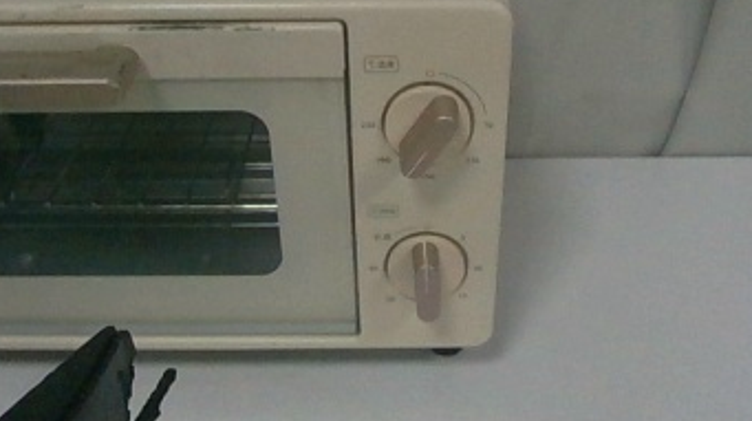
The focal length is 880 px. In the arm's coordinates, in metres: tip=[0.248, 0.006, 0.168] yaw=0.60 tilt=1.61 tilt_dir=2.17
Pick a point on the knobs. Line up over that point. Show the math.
Knobs: at (435, 133)
Where the gripper would land: below the picture
Error right in the picture ~ 0.010 m
Error up in the picture ~ 0.229 m
Picture right, in the arm's axes = (cos(yaw), sin(yaw)) = (cos(0.60), sin(0.60)) = (0.825, 0.565)
Picture up, in the arm's axes = (-sin(yaw), cos(yaw)) = (-0.565, 0.825)
Move = error right * picture right + error up * picture up = 0.010 * (0.825, 0.565) + 0.229 * (-0.565, 0.825) = (-0.121, 0.195) m
Goal = tip + move = (0.248, 0.006) + (-0.121, 0.195) = (0.127, 0.201) m
Length of the move = sqrt((-0.121)**2 + 0.195**2) = 0.229 m
Lined up before moving (within 0.02 m)? 0.229 >= 0.02, so no
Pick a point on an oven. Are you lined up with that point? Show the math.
Oven: at (95, 104)
Where the gripper would land: below the picture
Error right in the picture ~ -0.114 m
Error up in the picture ~ 0.207 m
Picture right, in the arm's axes = (cos(yaw), sin(yaw)) = (cos(0.60), sin(0.60)) = (0.825, 0.565)
Picture up, in the arm's axes = (-sin(yaw), cos(yaw)) = (-0.565, 0.825)
Move = error right * picture right + error up * picture up = -0.114 * (0.825, 0.565) + 0.207 * (-0.565, 0.825) = (-0.211, 0.106) m
Goal = tip + move = (0.248, 0.006) + (-0.211, 0.106) = (0.037, 0.112) m
Length of the move = sqrt((-0.211)**2 + 0.106**2) = 0.236 m
Lined up (within 0.02 m)? 0.236 >= 0.02, so no
